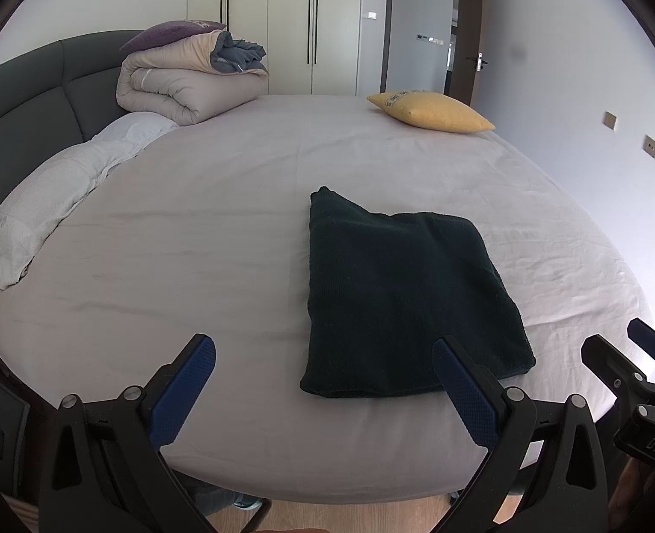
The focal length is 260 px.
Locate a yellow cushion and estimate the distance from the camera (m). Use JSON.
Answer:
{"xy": [430, 112], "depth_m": 0.773}

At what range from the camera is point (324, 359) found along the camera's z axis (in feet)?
0.680

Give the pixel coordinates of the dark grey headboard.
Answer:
[32, 105]

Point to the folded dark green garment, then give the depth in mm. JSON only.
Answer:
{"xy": [400, 294], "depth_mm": 251}

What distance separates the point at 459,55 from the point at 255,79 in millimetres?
2526

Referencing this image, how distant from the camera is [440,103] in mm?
780

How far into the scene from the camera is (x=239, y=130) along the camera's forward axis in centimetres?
73.7

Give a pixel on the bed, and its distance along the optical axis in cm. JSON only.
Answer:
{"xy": [203, 242], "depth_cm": 33.6}

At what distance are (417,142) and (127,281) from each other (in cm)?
76.2

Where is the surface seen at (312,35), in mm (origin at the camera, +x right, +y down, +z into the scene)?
(-132, -2000, 1648)

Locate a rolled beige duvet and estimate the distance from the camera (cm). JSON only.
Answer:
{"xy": [182, 86], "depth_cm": 73.7}

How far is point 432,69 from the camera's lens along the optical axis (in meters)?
2.624

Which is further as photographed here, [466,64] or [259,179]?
[466,64]

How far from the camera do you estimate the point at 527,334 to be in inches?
8.79

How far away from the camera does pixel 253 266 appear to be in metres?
0.304

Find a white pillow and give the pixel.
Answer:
[62,199]

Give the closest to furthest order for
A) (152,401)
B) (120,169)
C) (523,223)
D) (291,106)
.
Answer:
(152,401)
(523,223)
(120,169)
(291,106)

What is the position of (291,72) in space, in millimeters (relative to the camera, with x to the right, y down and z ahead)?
(-315, -1698, 1864)

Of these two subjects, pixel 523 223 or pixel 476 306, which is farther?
pixel 523 223

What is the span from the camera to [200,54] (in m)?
0.685

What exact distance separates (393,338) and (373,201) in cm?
25.6

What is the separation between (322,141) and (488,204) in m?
0.436

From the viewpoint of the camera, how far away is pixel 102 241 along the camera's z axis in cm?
34.0
